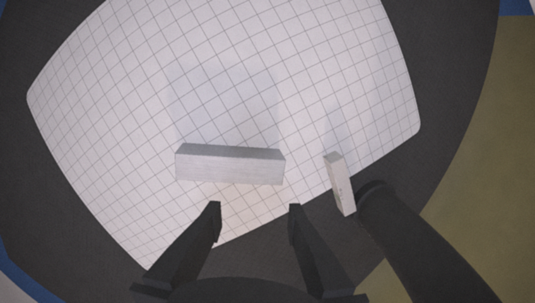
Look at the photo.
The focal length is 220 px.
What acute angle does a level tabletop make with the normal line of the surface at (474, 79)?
90 degrees
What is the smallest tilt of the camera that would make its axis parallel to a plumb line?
20 degrees
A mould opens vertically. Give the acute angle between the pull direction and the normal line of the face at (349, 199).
0 degrees
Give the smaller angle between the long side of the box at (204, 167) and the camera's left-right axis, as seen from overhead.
6 degrees
